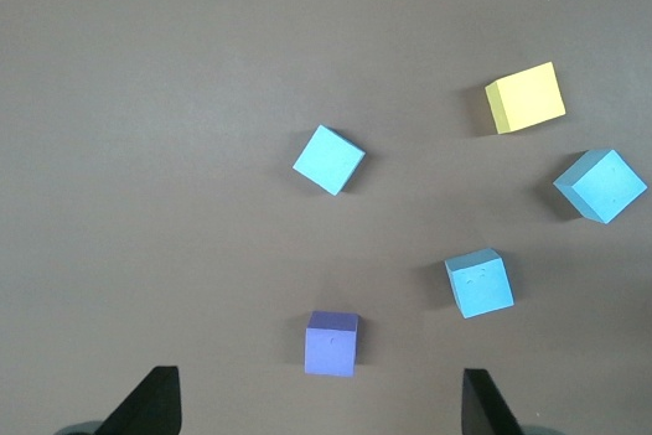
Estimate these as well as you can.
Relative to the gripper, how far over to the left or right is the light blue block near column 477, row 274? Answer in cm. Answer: 15.7 centimeters right
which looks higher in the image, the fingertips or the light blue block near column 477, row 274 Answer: The light blue block near column 477, row 274
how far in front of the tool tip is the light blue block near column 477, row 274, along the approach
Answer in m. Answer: About 0.393 meters
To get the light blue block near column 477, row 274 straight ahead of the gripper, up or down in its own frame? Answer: Down
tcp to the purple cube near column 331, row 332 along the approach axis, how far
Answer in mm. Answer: About 408 millimeters
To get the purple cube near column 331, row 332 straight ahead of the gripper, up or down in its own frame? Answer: Down
